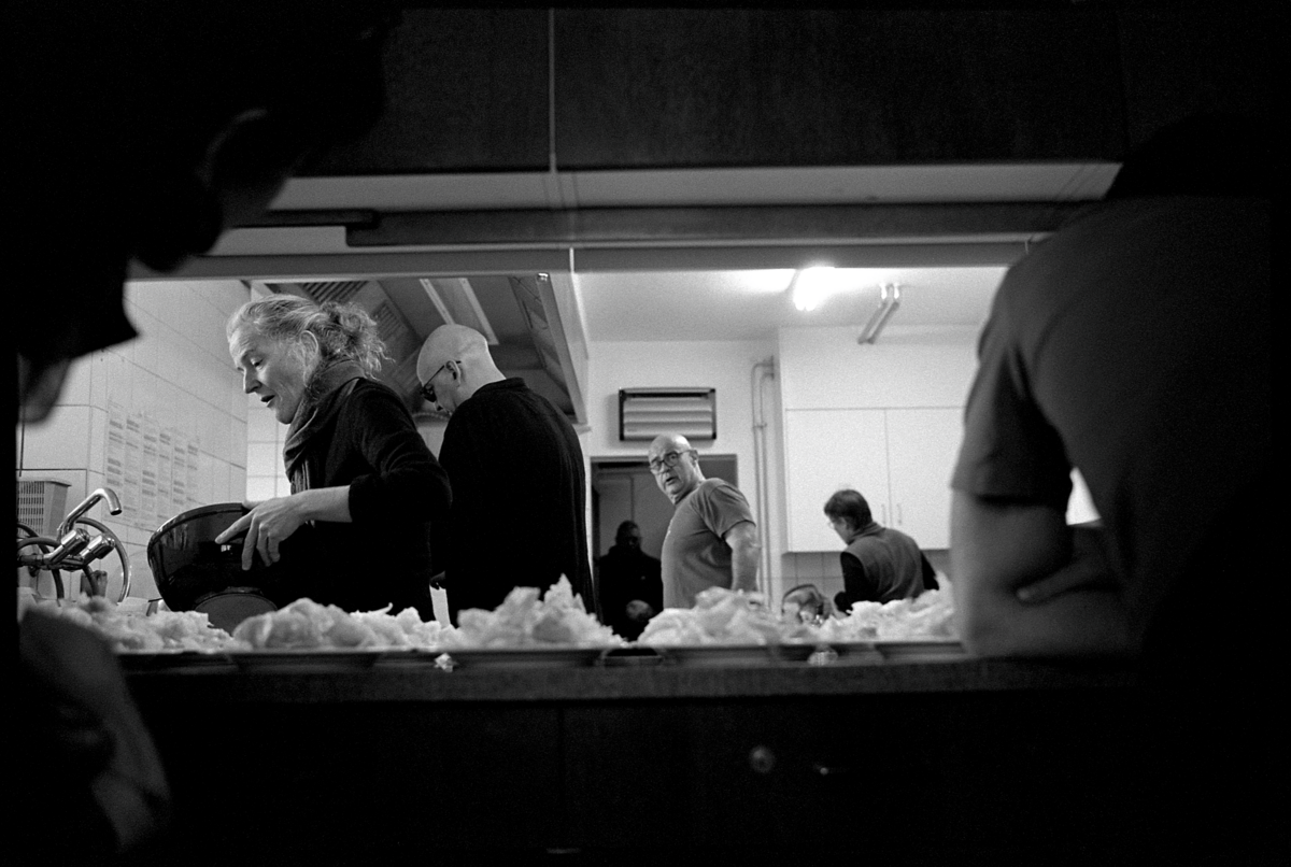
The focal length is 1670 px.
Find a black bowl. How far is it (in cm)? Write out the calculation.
Position in the image: (209, 558)
Edge pixels: (149, 544), (292, 582)
Apparent size = sqrt((292 - 149)**2 + (582 - 544)**2) = 148 px
Physical size ~ 40.4 cm
Distance from the camera = focal length * physical size / apparent size = 1670 * 40.4 / 148 = 455.9 cm
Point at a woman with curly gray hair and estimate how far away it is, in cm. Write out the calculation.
Position in the image: (337, 459)
Edge pixels: (291, 297), (379, 607)
Apparent size = sqrt((379 - 291)**2 + (607 - 297)**2) = 322 px
Physical size ~ 89.3 cm
Distance from the camera = focal length * physical size / apparent size = 1670 * 89.3 / 322 = 463.1 cm
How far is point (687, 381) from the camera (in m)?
6.90
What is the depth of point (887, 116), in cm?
398.9
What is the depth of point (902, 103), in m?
4.00
